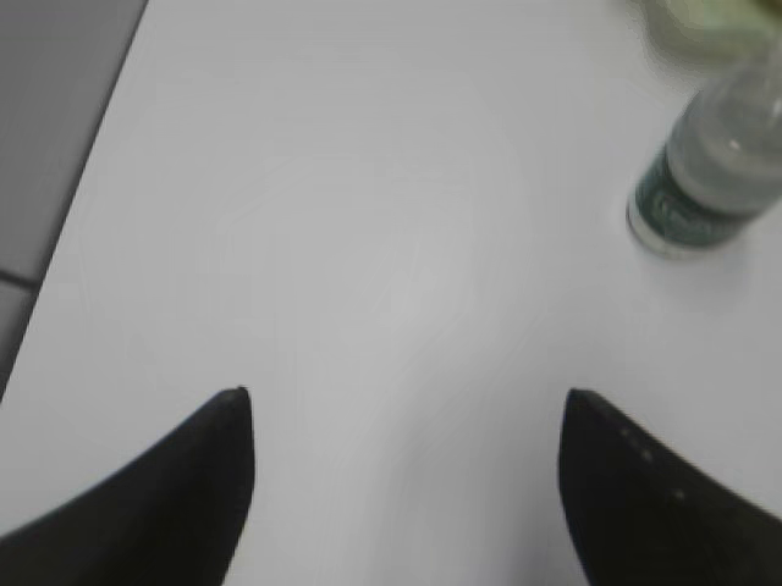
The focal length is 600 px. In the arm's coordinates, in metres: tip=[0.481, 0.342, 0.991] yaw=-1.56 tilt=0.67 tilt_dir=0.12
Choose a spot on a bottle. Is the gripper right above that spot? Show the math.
Bottle: at (715, 176)
Spot straight below the gripper: (431, 453)
Gap right in the image ≈ 0.124 m
Gap up in the image ≈ 0.113 m
Image right, in the arm's axes = (cos(yaw), sin(yaw)) = (cos(-1.56), sin(-1.56)) = (0.011, -1.000)
Image up, in the arm's axes = (-sin(yaw), cos(yaw)) = (1.000, 0.011)
Move = gap right * image right + gap up * image up = 0.124 * (0.011, -1.000) + 0.113 * (1.000, 0.011) = (0.114, -0.123) m
Target = tip + move = (0.481, 0.342) + (0.114, -0.123) = (0.595, 0.219) m
Distance to move = sqrt(0.114^2 + (-0.123)^2) = 0.168 m
Lined up (within 0.02 m)? 0.168 >= 0.02, so no
